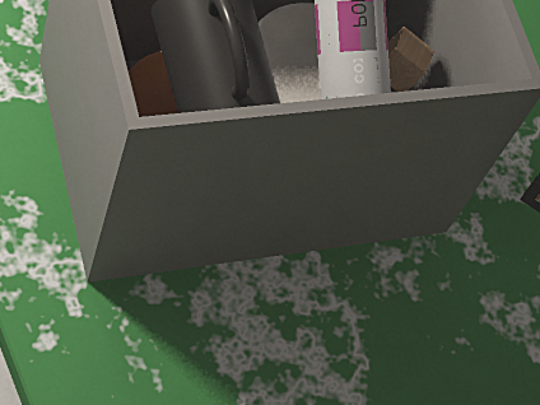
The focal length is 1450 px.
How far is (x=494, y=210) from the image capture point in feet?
4.00

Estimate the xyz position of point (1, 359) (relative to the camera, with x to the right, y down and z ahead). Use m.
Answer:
(-0.312, 0.183, 1.724)

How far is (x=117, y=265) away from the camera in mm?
1090

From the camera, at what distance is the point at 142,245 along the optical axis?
1.07 m

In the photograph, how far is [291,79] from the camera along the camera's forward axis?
3.776 ft

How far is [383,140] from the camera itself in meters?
1.02

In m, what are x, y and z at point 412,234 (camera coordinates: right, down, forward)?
(0.116, 0.027, 1.183)

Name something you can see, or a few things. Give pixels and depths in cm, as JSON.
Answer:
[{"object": "block", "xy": [408, 60], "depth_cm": 111.6}, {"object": "mug", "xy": [213, 47], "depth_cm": 99.6}]

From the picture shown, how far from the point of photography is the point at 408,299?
115.7 cm

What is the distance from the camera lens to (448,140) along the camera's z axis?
1.04 m

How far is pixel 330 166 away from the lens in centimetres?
103.3
